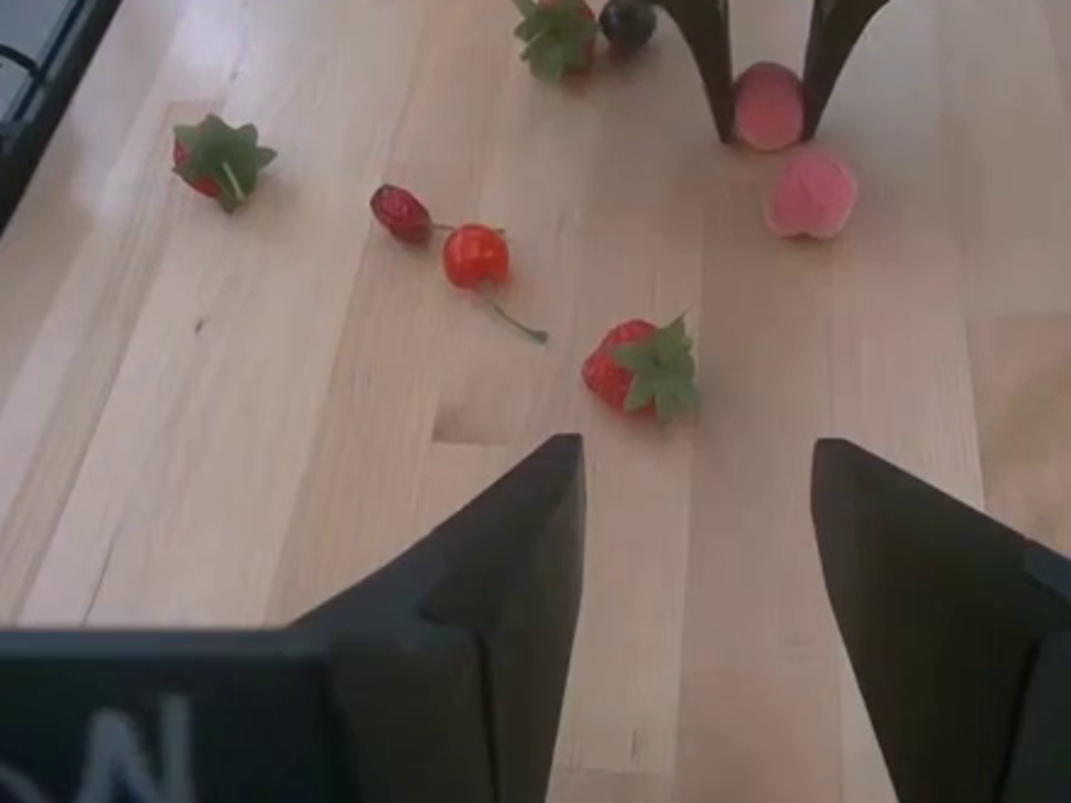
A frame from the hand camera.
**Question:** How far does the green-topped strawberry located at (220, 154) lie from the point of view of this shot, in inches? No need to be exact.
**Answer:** 13 in

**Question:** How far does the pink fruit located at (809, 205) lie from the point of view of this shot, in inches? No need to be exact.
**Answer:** 11 in

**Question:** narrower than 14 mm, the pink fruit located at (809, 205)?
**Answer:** no

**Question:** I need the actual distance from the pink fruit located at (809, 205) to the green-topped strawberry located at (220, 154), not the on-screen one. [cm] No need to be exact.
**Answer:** 24 cm

